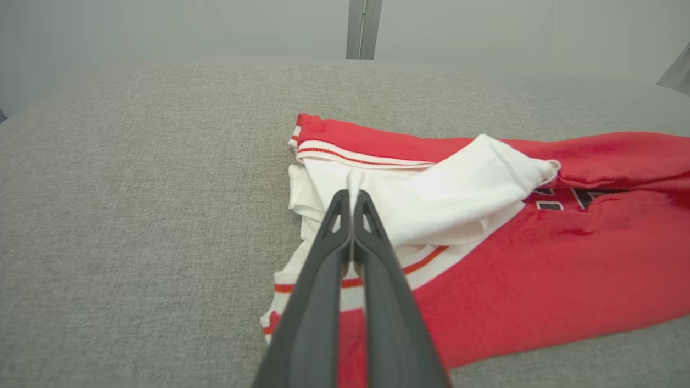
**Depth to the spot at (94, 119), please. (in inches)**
about 9.3 inches

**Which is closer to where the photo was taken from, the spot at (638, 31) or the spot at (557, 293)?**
the spot at (557, 293)

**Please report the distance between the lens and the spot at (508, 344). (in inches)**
about 5.4 inches

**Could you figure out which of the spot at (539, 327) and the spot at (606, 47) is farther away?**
the spot at (606, 47)

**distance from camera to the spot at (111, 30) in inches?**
about 22.8 inches

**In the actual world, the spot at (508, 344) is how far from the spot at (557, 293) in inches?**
about 1.8 inches

